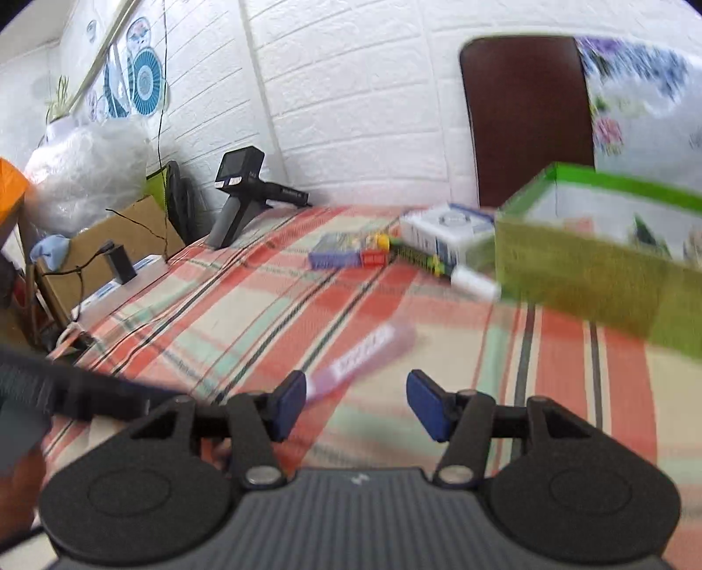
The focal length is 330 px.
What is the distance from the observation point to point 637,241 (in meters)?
0.197

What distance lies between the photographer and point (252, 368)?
0.768 feet

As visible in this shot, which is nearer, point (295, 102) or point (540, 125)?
point (540, 125)

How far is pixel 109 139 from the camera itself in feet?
1.679

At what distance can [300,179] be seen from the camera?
583 mm

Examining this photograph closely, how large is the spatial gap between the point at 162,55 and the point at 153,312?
696 millimetres

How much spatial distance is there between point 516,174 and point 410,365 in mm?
321

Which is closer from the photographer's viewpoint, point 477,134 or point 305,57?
point 477,134

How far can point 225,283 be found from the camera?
14.49 inches

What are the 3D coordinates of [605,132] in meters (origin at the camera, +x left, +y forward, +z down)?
(-0.296, 0.268, -0.205)

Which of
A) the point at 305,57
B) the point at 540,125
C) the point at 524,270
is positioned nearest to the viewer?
the point at 524,270

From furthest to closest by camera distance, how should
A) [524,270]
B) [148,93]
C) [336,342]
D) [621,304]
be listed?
1. [148,93]
2. [336,342]
3. [524,270]
4. [621,304]

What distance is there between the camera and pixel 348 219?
1.534 feet

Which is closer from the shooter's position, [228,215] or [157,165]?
[228,215]

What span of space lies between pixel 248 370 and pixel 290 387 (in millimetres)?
139

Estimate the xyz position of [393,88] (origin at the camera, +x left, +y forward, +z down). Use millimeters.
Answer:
(-48, 403, -314)

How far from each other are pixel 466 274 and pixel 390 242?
0.087 metres

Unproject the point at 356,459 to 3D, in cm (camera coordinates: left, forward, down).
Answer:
(0.2, 15.4, 8.1)

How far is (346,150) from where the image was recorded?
19.80 inches

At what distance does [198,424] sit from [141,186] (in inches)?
32.58

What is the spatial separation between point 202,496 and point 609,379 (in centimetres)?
20.5

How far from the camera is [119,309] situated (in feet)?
1.280

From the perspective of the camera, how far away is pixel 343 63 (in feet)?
1.343
